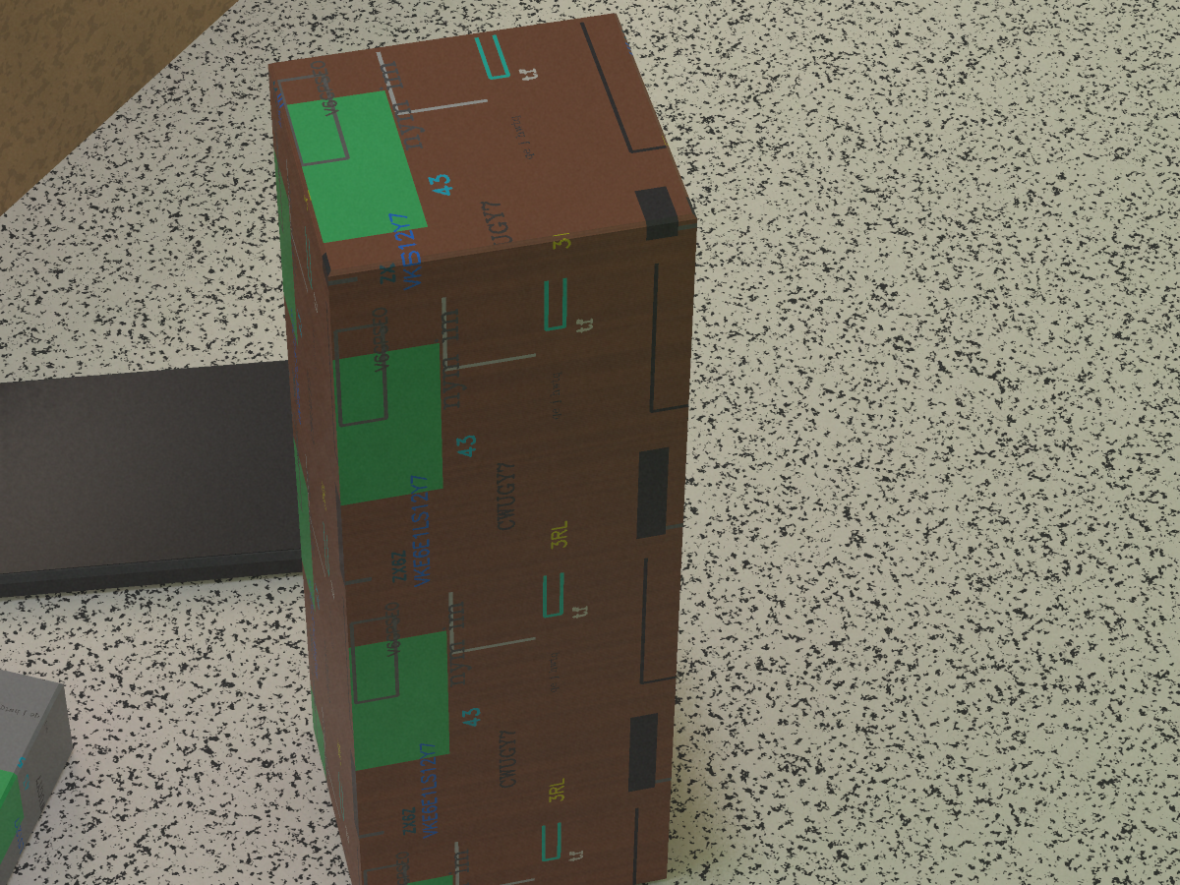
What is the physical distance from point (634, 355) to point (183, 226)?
0.311 m

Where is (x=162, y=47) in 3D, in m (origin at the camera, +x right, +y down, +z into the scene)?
(-0.124, -0.115, 1.025)

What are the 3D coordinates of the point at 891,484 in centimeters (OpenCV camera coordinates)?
(7.8, 1.1, 91.7)

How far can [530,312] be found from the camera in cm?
68.4

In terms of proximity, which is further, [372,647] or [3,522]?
[3,522]

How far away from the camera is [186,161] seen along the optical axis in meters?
1.002

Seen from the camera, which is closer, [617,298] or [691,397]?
[617,298]

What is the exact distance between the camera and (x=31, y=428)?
36.07 inches

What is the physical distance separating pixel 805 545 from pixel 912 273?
10.7 cm

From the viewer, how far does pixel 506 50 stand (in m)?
0.710

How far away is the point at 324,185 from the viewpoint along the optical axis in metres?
0.681

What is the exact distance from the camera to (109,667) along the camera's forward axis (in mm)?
871

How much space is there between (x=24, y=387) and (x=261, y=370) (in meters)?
0.062

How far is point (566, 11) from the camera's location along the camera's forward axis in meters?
1.051

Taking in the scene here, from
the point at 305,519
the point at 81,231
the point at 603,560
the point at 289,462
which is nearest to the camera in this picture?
the point at 603,560

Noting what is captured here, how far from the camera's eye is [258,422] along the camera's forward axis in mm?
919

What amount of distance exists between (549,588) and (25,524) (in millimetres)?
201
